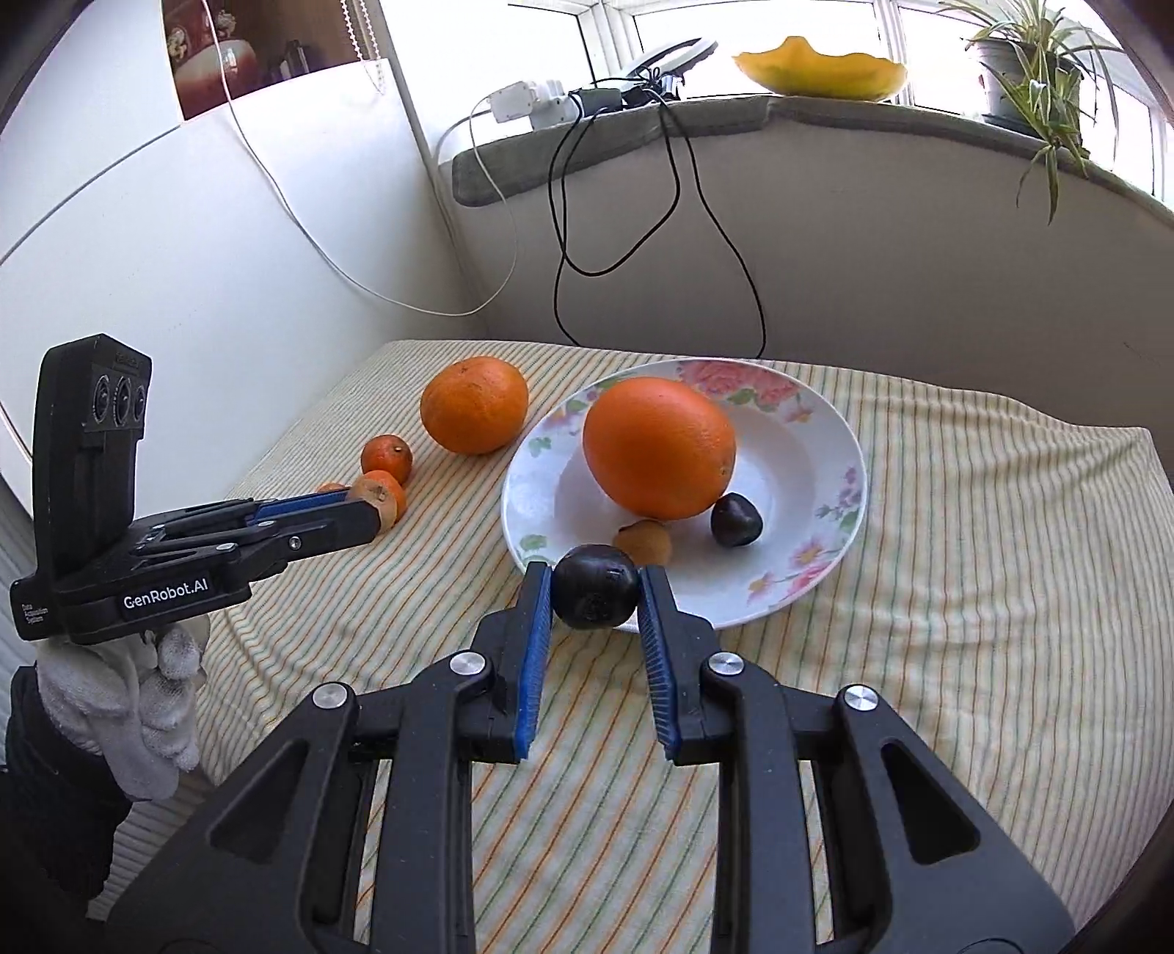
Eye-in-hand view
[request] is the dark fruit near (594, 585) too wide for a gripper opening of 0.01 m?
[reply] Yes.
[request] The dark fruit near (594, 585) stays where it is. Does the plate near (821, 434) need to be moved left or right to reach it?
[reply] Left.
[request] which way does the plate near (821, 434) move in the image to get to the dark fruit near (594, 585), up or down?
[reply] Down.
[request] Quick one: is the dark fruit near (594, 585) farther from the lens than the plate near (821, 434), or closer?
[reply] Closer.
